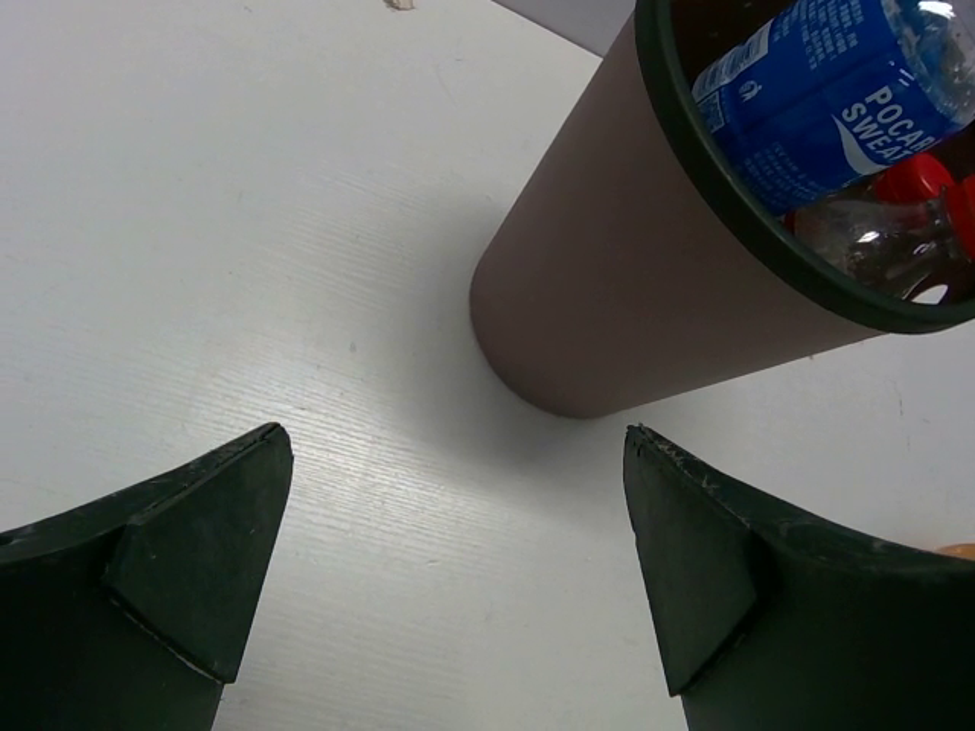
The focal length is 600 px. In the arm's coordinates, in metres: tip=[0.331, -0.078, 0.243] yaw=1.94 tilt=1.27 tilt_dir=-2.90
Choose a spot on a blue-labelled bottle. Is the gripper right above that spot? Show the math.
Blue-labelled bottle: at (844, 87)
Spot straight below the gripper: (319, 528)
Offset right in the image ≈ 0.103 m
Offset up in the image ≈ 0.105 m
Image right, in the arm's axes = (cos(yaw), sin(yaw)) = (cos(1.94), sin(1.94)) = (-0.361, 0.933)
Image up, in the arm's axes = (-sin(yaw), cos(yaw)) = (-0.933, -0.361)
Move = offset right * image right + offset up * image up = 0.103 * (-0.361, 0.933) + 0.105 * (-0.933, -0.361) = (-0.135, 0.058) m
Goal = tip + move = (0.331, -0.078) + (-0.135, 0.058) = (0.196, -0.020) m
Length of the move = sqrt((-0.135)^2 + 0.058^2) = 0.147 m
Lined up (within 0.02 m)? 0.147 >= 0.02, so no
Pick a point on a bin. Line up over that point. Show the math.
Bin: at (637, 282)
Spot straight below the gripper: (319, 528)
Offset right in the image ≈ 0.096 m
Offset up in the image ≈ 0.087 m
Image right, in the arm's axes = (cos(yaw), sin(yaw)) = (cos(1.94), sin(1.94)) = (-0.361, 0.933)
Image up, in the arm's axes = (-sin(yaw), cos(yaw)) = (-0.933, -0.361)
Move = offset right * image right + offset up * image up = 0.096 * (-0.361, 0.933) + 0.087 * (-0.933, -0.361) = (-0.116, 0.058) m
Goal = tip + move = (0.331, -0.078) + (-0.116, 0.058) = (0.215, -0.020) m
Length of the move = sqrt((-0.116)^2 + 0.058^2) = 0.130 m
Lined up already (within 0.02 m)? 0.130 >= 0.02, so no
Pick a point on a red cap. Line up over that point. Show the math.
Red cap: at (916, 181)
Spot straight below the gripper: (319, 528)
Offset right in the image ≈ 0.189 m
Offset up in the image ≈ 0.121 m
Image right, in the arm's axes = (cos(yaw), sin(yaw)) = (cos(1.94), sin(1.94)) = (-0.361, 0.933)
Image up, in the arm's axes = (-sin(yaw), cos(yaw)) = (-0.933, -0.361)
Move = offset right * image right + offset up * image up = 0.189 * (-0.361, 0.933) + 0.121 * (-0.933, -0.361) = (-0.181, 0.133) m
Goal = tip + move = (0.331, -0.078) + (-0.181, 0.133) = (0.150, 0.055) m
Length of the move = sqrt((-0.181)^2 + 0.133^2) = 0.225 m
Lined up already (within 0.02 m)? 0.225 >= 0.02, so no
